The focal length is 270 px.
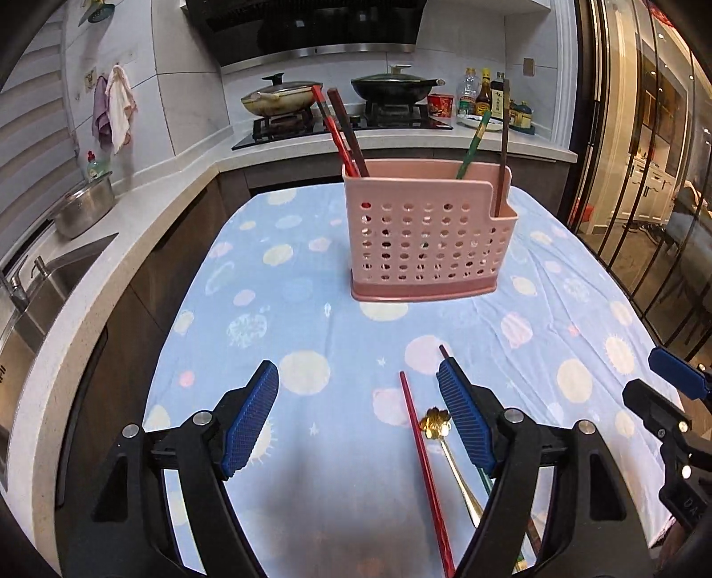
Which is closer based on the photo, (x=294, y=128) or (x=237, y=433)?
(x=237, y=433)

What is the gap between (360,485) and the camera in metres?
0.172

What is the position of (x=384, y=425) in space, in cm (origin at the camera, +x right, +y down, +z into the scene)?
(2.3, 11.5, 20.9)

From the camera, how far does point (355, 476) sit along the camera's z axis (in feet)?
0.582

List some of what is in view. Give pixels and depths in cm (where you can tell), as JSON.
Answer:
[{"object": "sink", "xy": [54, 285]}, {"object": "steel pot", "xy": [85, 209]}, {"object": "gold flower-bowl spoon", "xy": [436, 425], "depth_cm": 19.6}, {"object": "red chopstick", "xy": [425, 466], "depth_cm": 17.8}, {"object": "pink perforated utensil holder", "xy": [427, 231], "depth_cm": 25.5}]

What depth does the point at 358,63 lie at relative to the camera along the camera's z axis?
0.956 m

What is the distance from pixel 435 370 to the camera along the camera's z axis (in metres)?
0.244

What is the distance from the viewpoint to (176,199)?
1.636ft

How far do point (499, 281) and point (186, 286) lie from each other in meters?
0.633

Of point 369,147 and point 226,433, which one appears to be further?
point 369,147

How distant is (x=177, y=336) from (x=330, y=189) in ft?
1.280

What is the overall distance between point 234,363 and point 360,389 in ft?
0.434

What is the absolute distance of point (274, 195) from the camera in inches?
20.69

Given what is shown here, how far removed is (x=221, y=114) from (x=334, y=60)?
0.580 metres

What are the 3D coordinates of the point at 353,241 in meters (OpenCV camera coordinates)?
(-0.003, -0.047, 0.270)

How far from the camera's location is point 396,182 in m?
0.218

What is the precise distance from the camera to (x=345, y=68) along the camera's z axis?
3.177 ft
